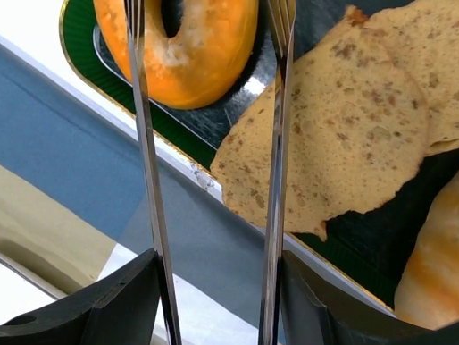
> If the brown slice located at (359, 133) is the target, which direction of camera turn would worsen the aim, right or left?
left
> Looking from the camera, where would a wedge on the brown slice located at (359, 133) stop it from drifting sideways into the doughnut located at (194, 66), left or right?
left
